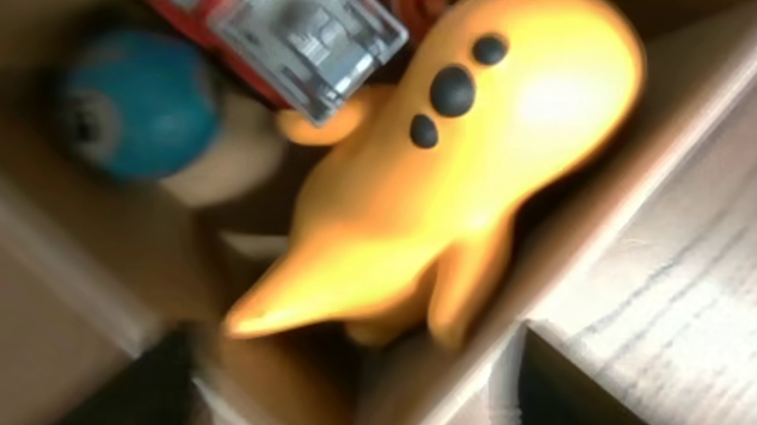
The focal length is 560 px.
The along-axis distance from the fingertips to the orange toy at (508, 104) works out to 7 cm.
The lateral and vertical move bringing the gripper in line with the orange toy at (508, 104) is 4 cm right and 2 cm up.
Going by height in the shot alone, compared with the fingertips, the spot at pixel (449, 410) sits lower.
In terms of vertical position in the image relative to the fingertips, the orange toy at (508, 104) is further up.
